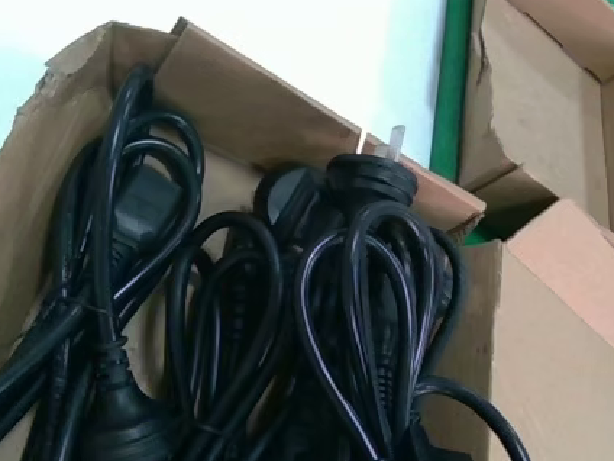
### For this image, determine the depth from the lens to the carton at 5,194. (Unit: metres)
Roughly 0.190 m

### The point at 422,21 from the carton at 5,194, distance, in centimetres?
Roughly 32.4 cm

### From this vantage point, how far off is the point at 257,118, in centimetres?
Roughly 25.6 cm

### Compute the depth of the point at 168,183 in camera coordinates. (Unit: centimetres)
Roughly 24.0 cm

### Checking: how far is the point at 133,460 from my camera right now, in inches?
Roughly 7.1 in

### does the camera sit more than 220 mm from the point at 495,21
Yes

